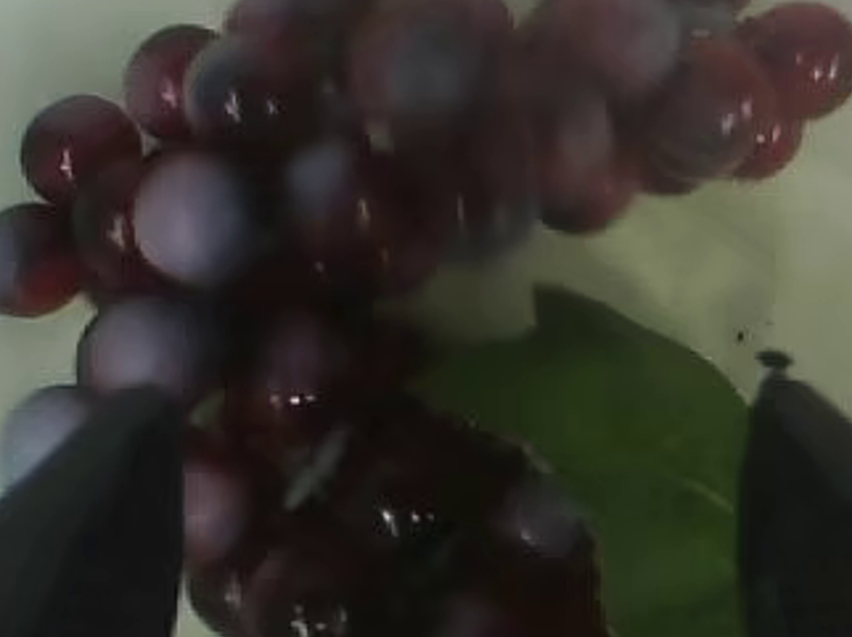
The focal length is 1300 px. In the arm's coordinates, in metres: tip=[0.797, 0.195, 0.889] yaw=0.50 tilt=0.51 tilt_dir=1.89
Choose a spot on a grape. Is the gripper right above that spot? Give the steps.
Grape: pixel (22, 262)
Going straight down, the gripper lands at: (434, 448)
Offset right in the image ~ -0.056 m
Offset up in the image ~ 0.022 m
Image right, in the arm's axes = (cos(yaw), sin(yaw)) = (cos(0.50), sin(0.50)) = (0.878, 0.479)
Image up, in the arm's axes = (-sin(yaw), cos(yaw)) = (-0.479, 0.878)
Move = offset right * image right + offset up * image up = -0.056 * (0.878, 0.479) + 0.022 * (-0.479, 0.878) = (-0.060, -0.008) m
Target = tip + move = (0.797, 0.195) + (-0.060, -0.008) = (0.737, 0.187) m
Length of the move = sqrt((-0.060)**2 + (-0.008)**2) = 0.061 m
Lined up (within 0.02 m)? 0.061 >= 0.02, so no
